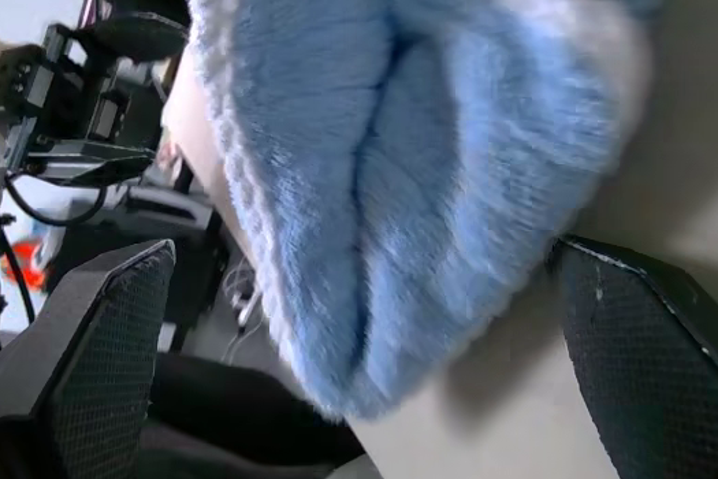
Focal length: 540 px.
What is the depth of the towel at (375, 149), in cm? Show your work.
Real span ≈ 6.7 cm
Opposite edges: (219, 149), (622, 149)
Span in the image = 622 − 219 = 403 px
Distance from the camera = focal length × real span / span in the image = 540 × 6.7 / 403 = 9.0 cm
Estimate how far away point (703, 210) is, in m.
0.085
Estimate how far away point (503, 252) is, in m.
0.088
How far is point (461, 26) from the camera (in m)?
0.087
